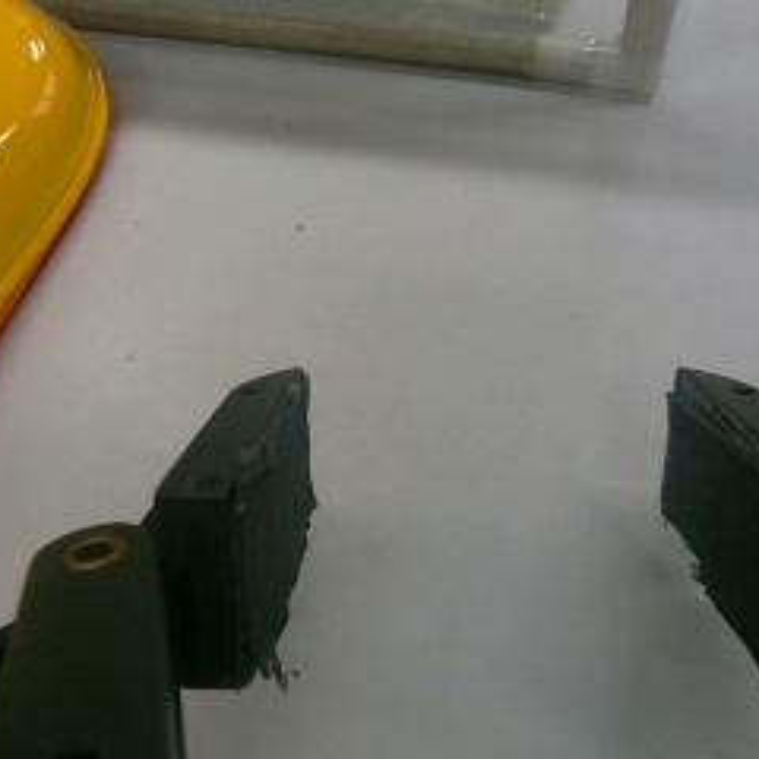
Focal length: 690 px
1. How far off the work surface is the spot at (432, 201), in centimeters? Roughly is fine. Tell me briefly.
It's 0cm up.
